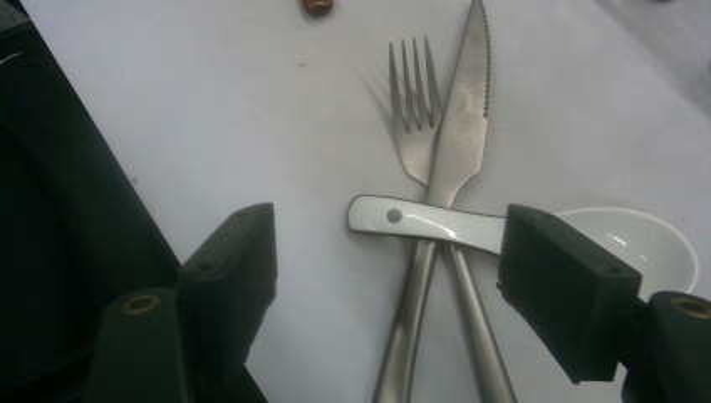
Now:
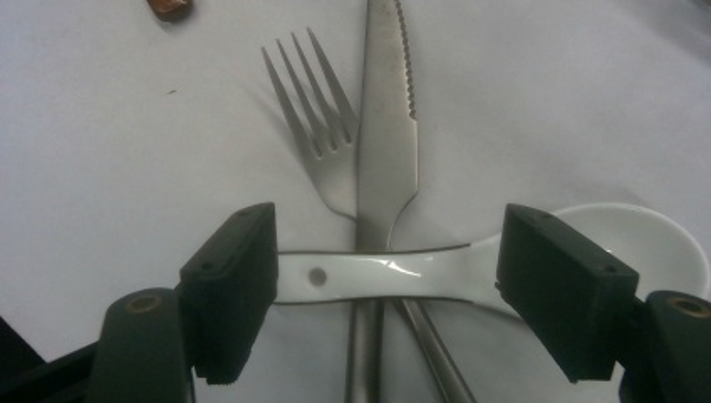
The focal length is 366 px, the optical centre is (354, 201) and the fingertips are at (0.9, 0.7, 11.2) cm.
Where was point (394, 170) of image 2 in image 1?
[464, 153]
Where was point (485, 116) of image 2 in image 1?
[538, 131]
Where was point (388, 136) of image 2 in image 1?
[464, 127]
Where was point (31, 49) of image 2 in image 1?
[205, 16]
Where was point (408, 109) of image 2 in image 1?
[482, 111]
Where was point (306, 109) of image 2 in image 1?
[406, 97]
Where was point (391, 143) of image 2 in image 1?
[465, 133]
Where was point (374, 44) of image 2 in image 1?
[464, 61]
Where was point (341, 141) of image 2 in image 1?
[425, 125]
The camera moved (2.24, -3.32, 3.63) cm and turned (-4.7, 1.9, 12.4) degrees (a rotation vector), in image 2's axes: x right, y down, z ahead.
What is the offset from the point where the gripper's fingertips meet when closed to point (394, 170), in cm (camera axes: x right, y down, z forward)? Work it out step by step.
Match in image 1: (464, 153)
Lens distortion: small
Without the rotation = (464, 153) rotated by (4.7, -1.9, -12.4) degrees = (437, 101)
Parallax in y = 101 - 170 = -69 px
Pixels from centre = 101 - 201 = -100 px
Depth = (focal length * move down - pixels from centre * move ahead) / parallax = (366 * (-3.32) - (-100) * 3.63) / (-69) = (-1215.12 - (-363)) / (-69) = -852.12 / (-69) = 12.3 cm
Right of the camera = (x - centre x) * depth / focal length = (394 - 354) * 12.3 / 366 = 1.3 cm
Down from the camera = (y - centre y) * depth / focal length = (170 - 201) * 12.3 / 366 = -1.0 cm
Offset = (right, down, depth) - fingertips = (1.3, -1.0, 12.3) - (0.9, 0.7, 11.2) = (0.4, -1.7, 1.1) cm
Between the fingers? no
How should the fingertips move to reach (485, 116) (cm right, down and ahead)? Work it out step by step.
Match in image 1: (538, 131)
Lens distortion: small
Without the rotation = (538, 131) rotated by (4.7, -1.9, -12.4) degrees = (505, 64)
Parallax in y = 64 - 116 = -52 px
Pixels from centre = 64 - 201 = -137 px
Depth = (focal length * move down - pixels from centre * move ahead) / parallax = (366 * (-3.32) - (-137) * 3.63) / (-52) = (-1215.12 - (-497.31)) / (-52) = -717.81 / (-52) = 13.8 cm
Right of the camera = (x - centre x) * depth / focal length = (485 - 354) * 13.8 / 366 = 4.9 cm
Down from the camera = (y - centre y) * depth / focal length = (116 - 201) * 13.8 / 366 = -3.2 cm
Offset = (right, down, depth) - fingertips = (4.9, -3.2, 13.8) - (0.9, 0.7, 11.2) = (4.0, -3.9, 2.6) cm
Between the fingers? no
